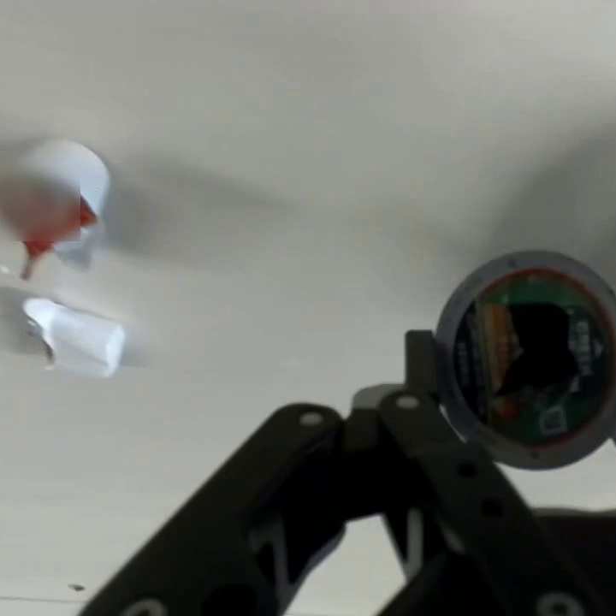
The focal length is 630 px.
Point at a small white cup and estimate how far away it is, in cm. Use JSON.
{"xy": [80, 167], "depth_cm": 23.0}
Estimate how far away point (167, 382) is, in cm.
33.5
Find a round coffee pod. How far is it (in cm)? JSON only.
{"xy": [533, 428], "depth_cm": 14.5}
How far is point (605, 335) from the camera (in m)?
0.14
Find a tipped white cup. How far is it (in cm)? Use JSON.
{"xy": [84, 341], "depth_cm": 28.5}
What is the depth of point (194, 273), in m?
0.28
